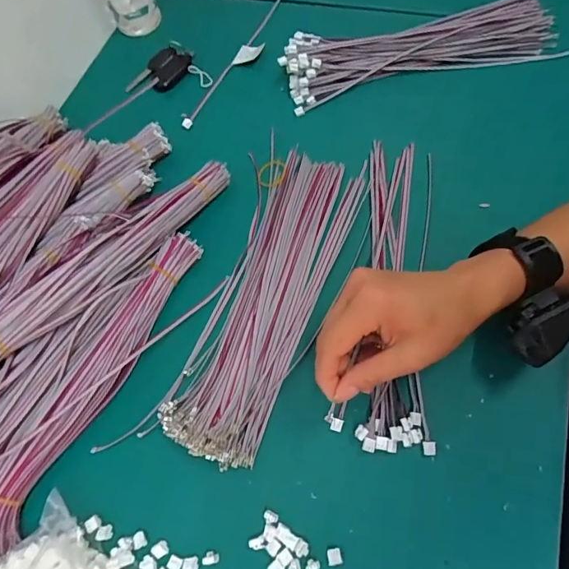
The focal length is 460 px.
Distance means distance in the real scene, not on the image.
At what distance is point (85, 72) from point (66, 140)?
0.456ft

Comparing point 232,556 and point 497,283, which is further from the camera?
point 232,556

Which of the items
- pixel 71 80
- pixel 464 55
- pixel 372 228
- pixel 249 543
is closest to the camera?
pixel 249 543

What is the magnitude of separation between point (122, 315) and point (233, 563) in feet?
0.70

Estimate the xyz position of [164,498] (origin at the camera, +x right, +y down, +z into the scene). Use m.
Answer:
(-0.092, 0.165, 0.371)

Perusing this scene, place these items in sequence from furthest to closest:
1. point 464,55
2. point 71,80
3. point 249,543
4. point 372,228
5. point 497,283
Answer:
point 71,80 > point 464,55 > point 372,228 > point 249,543 > point 497,283

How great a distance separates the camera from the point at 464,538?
0.33 meters

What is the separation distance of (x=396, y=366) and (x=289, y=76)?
368mm

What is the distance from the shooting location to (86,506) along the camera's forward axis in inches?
14.78

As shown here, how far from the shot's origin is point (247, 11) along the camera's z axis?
2.054 feet

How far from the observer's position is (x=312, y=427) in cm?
37.1

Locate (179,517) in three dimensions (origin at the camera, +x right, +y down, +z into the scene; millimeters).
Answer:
(-79, 176, 364)

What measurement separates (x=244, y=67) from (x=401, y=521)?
1.634 feet

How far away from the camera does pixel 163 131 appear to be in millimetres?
519

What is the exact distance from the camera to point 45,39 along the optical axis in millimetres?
524

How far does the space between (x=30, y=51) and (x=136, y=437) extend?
42.7 centimetres

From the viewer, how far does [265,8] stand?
614mm

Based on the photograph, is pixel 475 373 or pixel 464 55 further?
pixel 464 55

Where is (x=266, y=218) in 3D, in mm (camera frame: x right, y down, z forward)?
(-17, -66, 458)

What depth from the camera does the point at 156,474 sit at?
0.38 meters

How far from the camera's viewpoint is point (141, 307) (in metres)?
0.42

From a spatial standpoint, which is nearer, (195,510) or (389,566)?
(389,566)

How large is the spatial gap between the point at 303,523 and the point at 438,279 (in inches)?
7.99
